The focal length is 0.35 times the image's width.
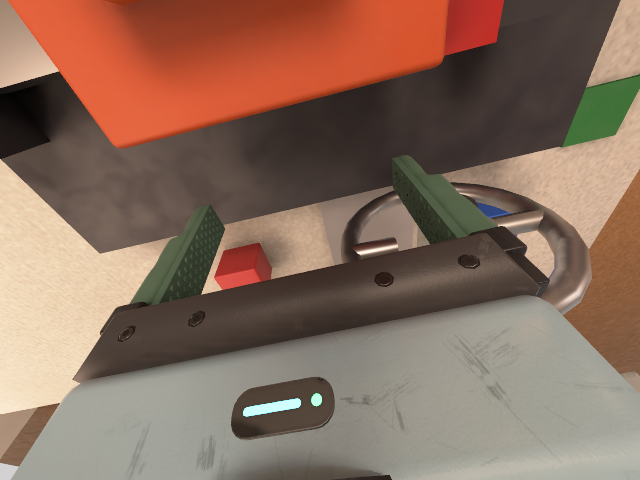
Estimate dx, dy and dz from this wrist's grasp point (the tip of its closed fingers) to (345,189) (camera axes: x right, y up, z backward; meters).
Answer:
(0.032, 0.014, -0.049)

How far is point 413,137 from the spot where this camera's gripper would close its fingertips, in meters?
0.10

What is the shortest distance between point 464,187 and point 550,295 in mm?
93

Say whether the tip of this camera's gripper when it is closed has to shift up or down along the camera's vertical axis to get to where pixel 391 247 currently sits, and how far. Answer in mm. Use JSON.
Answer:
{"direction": "down", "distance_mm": 32}

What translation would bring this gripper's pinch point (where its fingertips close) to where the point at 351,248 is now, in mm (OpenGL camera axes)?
(29, -32, 8)

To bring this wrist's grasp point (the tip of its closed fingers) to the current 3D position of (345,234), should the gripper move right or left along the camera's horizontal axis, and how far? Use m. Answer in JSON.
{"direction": "right", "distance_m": 0.027}

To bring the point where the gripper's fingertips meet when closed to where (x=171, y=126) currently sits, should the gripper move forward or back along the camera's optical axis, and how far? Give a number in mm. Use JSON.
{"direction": "back", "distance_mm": 87}

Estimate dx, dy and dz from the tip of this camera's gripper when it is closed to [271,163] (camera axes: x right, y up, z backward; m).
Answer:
(-0.025, 0.030, -0.031)

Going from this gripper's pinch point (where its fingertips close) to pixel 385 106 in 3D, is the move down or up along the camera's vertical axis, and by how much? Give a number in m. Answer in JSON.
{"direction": "up", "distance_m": 0.063}

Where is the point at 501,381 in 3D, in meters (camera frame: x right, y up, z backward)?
(0.029, -0.023, -0.039)

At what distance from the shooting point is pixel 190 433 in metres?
0.04

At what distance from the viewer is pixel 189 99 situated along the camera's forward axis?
60mm

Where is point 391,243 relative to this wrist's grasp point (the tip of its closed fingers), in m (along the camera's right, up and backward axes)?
(0.052, -0.029, 0.011)

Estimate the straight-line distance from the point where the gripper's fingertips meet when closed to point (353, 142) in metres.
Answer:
0.06

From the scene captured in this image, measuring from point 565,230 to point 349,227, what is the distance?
109mm

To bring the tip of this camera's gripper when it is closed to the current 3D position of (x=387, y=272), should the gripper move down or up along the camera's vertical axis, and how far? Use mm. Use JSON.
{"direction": "down", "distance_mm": 36}

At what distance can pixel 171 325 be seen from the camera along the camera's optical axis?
65 millimetres

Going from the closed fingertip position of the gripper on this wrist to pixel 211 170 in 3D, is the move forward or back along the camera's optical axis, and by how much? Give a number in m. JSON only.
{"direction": "forward", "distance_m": 0.030}

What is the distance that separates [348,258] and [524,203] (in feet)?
0.36

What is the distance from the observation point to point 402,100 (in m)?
0.16
